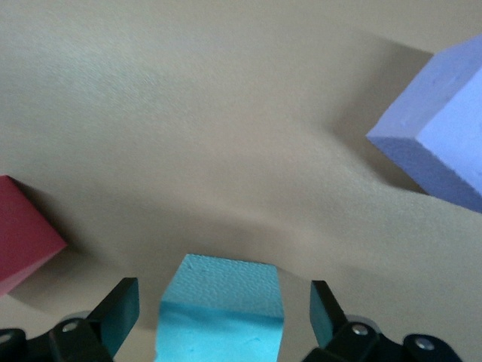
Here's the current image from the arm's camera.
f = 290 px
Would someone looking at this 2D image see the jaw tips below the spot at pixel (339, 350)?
No
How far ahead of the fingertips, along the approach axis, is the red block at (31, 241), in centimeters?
1.0 cm
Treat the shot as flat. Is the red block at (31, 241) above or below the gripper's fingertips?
Above
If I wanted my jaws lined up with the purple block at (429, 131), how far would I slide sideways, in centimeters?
8.6 cm to the right
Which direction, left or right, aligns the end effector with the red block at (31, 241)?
Left
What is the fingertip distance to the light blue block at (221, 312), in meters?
0.029 m
